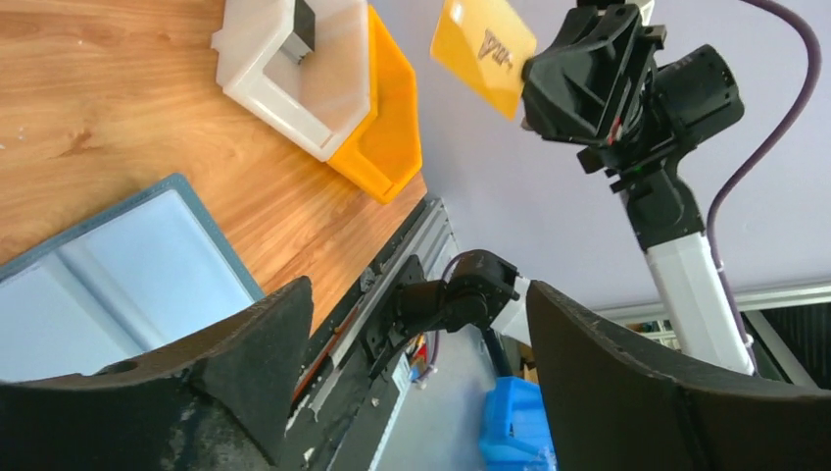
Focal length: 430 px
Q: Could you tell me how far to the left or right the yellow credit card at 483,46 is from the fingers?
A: Seen from the wrist camera, the yellow credit card at 483,46 is offset from the fingertips by 3.4 centimeters right.
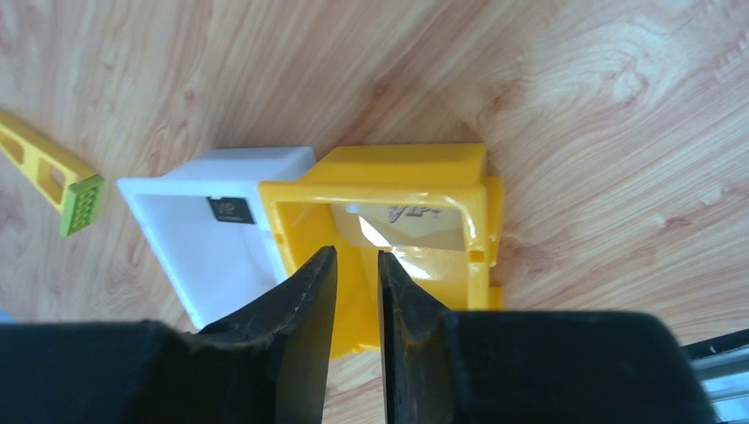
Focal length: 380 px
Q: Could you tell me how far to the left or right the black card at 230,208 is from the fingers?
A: Seen from the wrist camera, the black card at 230,208 is offset from the fingertips by 10.7 centimeters left.
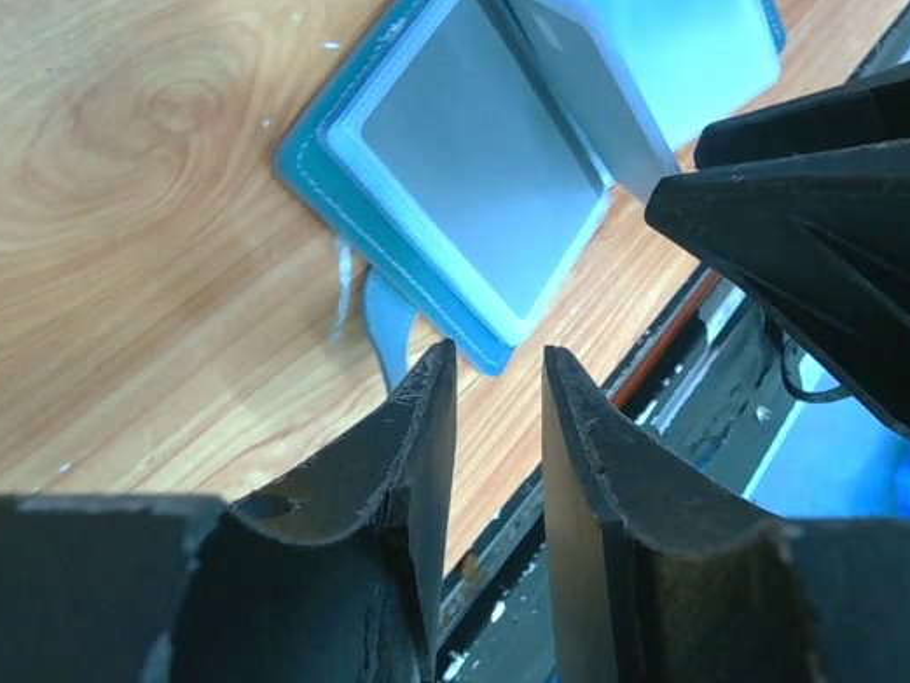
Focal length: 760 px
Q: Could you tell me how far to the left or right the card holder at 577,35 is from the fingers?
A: Seen from the wrist camera, the card holder at 577,35 is offset from the fingertips by 1.8 centimeters right.
